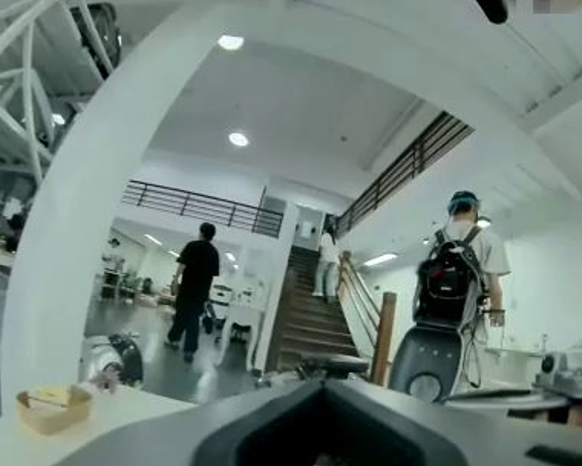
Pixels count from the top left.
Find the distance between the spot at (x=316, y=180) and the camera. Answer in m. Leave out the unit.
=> 7.43
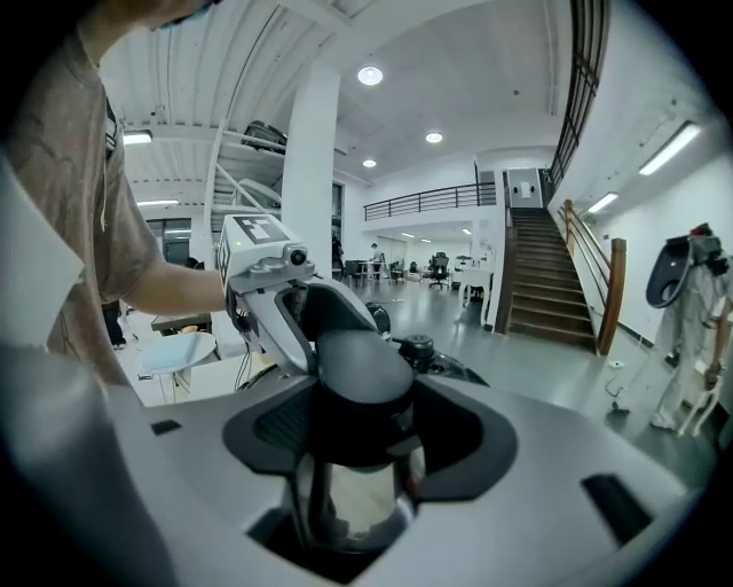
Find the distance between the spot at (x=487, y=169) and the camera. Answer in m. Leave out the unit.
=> 4.58
